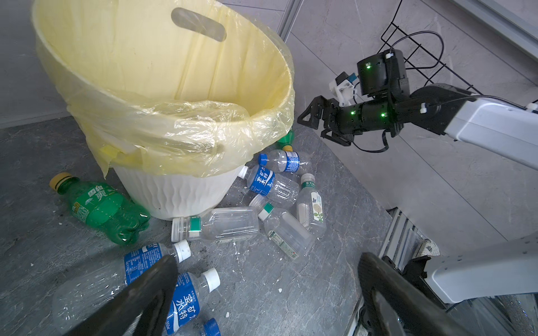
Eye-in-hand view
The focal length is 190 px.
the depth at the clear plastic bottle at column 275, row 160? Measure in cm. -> ~51.7 cm
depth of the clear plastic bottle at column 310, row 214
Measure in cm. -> ~45.3 cm
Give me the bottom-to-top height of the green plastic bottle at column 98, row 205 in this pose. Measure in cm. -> ~6.2 cm
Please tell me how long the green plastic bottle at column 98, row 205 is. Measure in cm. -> ~16.3 cm
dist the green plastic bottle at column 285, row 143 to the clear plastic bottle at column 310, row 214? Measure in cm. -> ~22.6 cm
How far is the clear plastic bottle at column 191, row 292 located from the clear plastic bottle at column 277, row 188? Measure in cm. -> ~25.5 cm
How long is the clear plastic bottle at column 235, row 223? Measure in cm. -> ~16.2 cm
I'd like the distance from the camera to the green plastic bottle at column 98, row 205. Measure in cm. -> ~29.8 cm
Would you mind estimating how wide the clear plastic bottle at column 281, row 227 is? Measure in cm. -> ~7.1 cm
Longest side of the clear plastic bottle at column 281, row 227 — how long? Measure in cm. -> ~16.0 cm
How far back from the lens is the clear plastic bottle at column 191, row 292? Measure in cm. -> ~28.5 cm
